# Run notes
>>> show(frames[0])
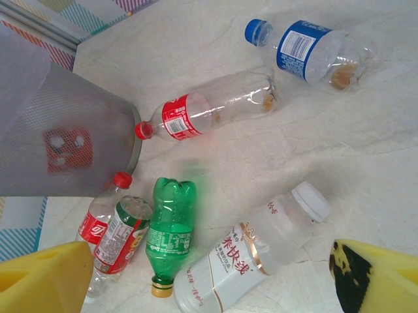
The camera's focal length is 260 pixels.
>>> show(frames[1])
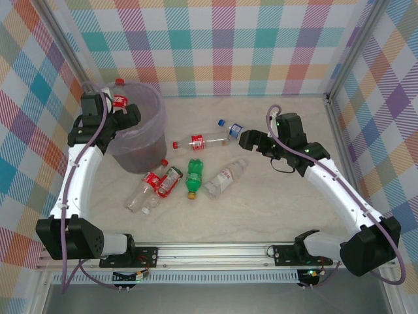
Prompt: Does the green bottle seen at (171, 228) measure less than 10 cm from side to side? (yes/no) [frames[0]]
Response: Yes

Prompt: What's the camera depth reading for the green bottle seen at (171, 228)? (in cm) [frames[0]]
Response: 33.5 cm

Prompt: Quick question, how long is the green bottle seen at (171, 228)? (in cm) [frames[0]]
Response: 14.7 cm

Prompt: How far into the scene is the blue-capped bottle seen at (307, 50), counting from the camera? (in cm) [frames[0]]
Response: 26.4 cm

